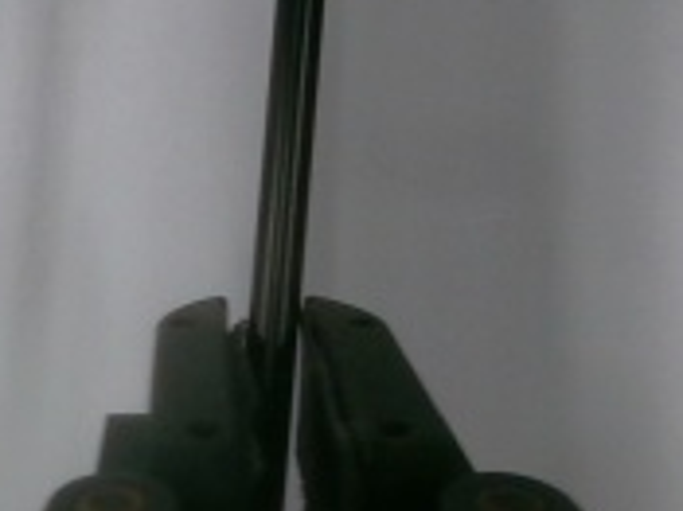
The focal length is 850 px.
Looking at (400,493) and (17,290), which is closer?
(400,493)

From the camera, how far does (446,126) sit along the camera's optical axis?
16.9 centimetres

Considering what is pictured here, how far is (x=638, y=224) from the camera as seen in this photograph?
0.577 ft

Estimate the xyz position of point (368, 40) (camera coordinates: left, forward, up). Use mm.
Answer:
(-4, 168, 41)

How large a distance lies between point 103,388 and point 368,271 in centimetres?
5.4

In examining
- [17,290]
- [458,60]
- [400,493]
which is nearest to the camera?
[400,493]

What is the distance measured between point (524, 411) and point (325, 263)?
0.05 metres

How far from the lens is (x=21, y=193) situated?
0.15 metres

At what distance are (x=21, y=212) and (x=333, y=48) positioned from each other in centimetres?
6.6

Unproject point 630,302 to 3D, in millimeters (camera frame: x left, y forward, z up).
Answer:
(-54, 174, -9)

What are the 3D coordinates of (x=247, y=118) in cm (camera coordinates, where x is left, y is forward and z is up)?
(1.8, 16.1, 2.6)

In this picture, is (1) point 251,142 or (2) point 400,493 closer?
(2) point 400,493

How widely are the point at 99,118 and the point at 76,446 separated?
6.1 cm

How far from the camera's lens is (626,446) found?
170 millimetres

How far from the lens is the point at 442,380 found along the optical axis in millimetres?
163

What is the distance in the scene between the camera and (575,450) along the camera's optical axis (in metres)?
0.17

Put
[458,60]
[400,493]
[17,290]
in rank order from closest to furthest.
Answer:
[400,493] → [17,290] → [458,60]

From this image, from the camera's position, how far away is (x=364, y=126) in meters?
0.17

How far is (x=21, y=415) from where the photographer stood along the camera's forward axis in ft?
0.47

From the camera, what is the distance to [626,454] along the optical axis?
0.558 feet

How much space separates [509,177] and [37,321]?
0.09 meters

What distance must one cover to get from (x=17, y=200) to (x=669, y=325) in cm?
12.6
